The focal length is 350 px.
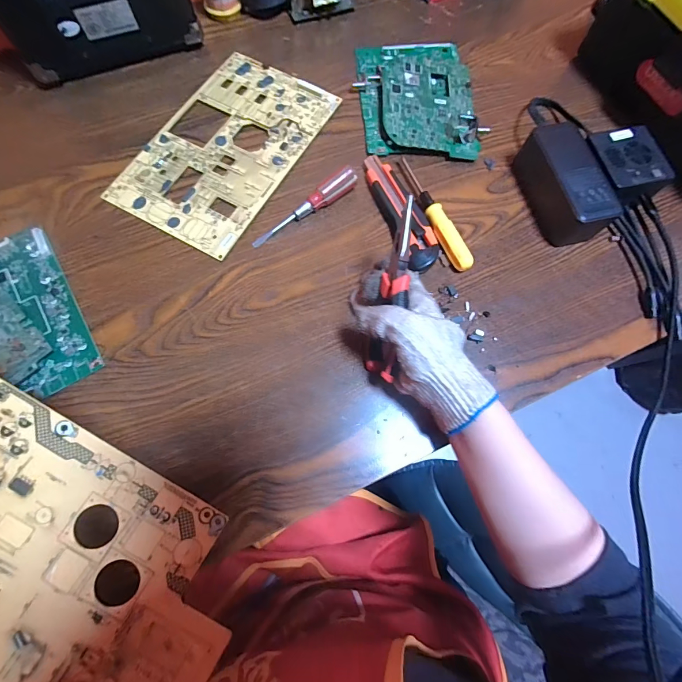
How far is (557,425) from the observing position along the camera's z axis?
117.2 centimetres

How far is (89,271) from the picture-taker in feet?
1.220

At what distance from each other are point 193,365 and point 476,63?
0.542 m

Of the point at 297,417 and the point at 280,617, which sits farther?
the point at 280,617

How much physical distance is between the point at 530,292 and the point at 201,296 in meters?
0.358

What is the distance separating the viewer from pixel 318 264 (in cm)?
38.7

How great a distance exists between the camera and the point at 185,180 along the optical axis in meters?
0.407

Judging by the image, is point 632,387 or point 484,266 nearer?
point 484,266

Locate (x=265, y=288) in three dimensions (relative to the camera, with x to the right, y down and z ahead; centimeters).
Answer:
(-8.2, -5.7, 37.6)

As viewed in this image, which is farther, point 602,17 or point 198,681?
point 602,17

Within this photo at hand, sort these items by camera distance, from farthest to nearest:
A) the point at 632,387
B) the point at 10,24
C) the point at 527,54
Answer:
the point at 632,387 → the point at 527,54 → the point at 10,24

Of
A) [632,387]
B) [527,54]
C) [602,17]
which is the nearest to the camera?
[602,17]

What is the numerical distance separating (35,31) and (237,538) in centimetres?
57.1

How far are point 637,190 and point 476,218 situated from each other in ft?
0.589

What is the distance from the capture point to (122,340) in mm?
353

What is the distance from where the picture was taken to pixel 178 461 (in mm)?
333

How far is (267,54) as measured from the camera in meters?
0.480

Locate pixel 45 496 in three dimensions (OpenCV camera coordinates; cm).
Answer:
(-17.5, 9.2, 20.6)

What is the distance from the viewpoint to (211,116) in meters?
0.435

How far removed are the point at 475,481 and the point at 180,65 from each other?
23.41 inches

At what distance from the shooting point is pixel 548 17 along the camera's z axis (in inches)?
19.90

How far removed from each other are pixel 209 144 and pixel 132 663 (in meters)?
0.475

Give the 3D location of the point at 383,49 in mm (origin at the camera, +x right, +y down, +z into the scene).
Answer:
(58, -396, 473)
